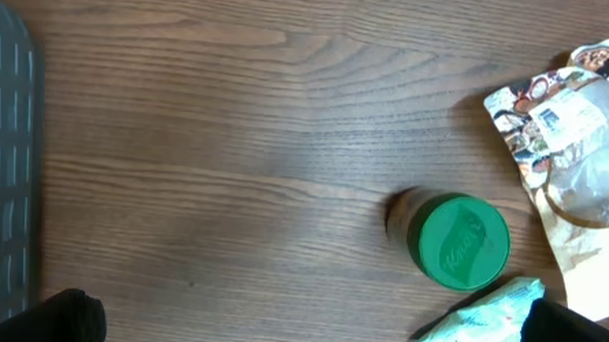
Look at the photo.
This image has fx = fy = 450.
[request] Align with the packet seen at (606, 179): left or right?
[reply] Right for the packet seen at (606, 179).
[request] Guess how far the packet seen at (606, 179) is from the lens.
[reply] 36 centimetres or so.
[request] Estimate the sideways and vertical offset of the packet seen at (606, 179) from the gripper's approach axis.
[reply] The gripper should go 24 centimetres to the right and 10 centimetres down.
